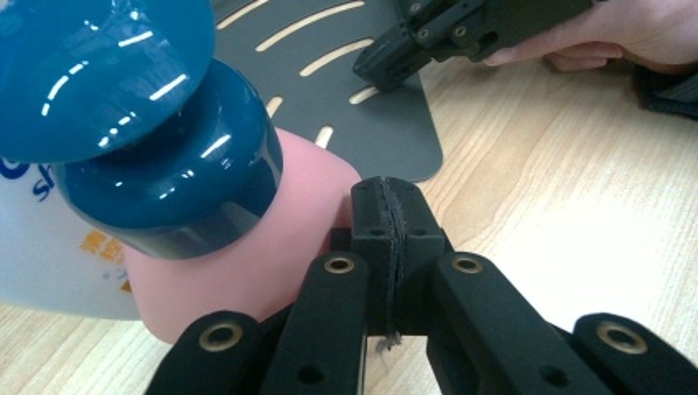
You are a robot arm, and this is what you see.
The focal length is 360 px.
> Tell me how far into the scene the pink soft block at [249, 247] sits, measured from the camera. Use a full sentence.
From the viewpoint of this photo, the pink soft block at [249, 247] is 89 millimetres away.
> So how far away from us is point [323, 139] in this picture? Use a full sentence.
Along the camera's viewing axis, point [323, 139] is 213 millimetres out.
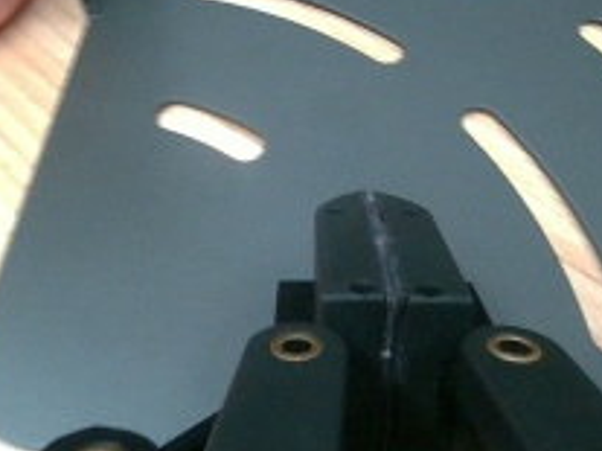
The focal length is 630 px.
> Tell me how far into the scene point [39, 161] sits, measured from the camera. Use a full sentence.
From the viewpoint of this photo, point [39, 161] is 131 millimetres away.
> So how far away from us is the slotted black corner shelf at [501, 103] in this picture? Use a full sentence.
Along the camera's viewing axis, the slotted black corner shelf at [501, 103] is 135 millimetres out.
